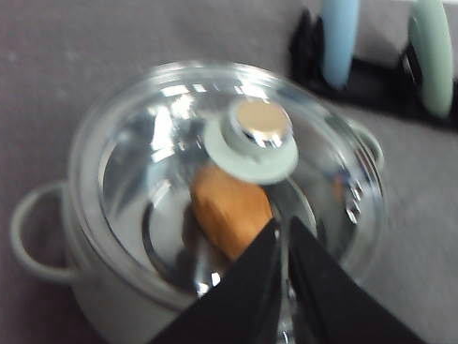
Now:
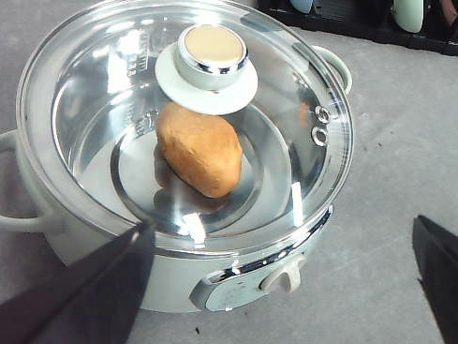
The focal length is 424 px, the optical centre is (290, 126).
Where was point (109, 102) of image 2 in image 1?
[148, 159]
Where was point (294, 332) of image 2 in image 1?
out of view
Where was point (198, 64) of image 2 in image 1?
[245, 134]
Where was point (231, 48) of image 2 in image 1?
[277, 122]
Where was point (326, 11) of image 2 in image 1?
[356, 89]
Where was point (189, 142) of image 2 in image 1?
[223, 206]
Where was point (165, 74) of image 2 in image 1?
[212, 140]
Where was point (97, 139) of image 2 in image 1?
[133, 193]
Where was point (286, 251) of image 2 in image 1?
hidden
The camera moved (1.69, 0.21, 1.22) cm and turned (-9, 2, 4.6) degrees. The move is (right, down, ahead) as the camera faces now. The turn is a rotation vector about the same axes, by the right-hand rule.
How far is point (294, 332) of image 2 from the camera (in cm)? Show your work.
Match in image 1: out of view, so can't triangulate
Depth ≈ 37.9 cm
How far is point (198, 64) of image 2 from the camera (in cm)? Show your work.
Match in image 1: (245, 134)
Lens distortion: small
With the camera's turn undone = (245, 134) rotated by (9, -2, -4.6) degrees = (228, 71)
Parallax in x = 228 - 198 = 30 px
Pixels from centre = 228 - 290 = -62 px
Depth = (focal length * move right - pixels from centre * move ahead) / parallax = (424 * 1.69 - (-62) * 1.22) / 30 = (716.56 - (-75.64)) / 30 = 792.2 / 30 = 26.4 cm
